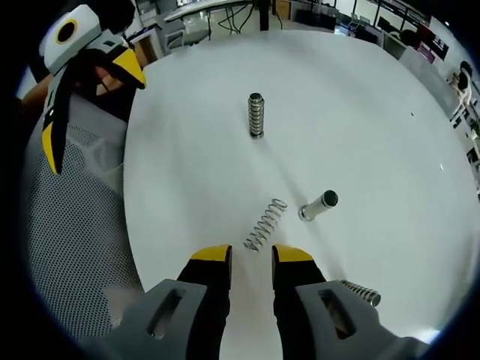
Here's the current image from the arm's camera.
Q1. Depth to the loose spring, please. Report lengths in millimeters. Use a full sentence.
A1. The image puts the loose spring at a depth of 142 mm.

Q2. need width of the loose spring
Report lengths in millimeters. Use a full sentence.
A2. To fit around the loose spring, the fingers should spread 18 mm.

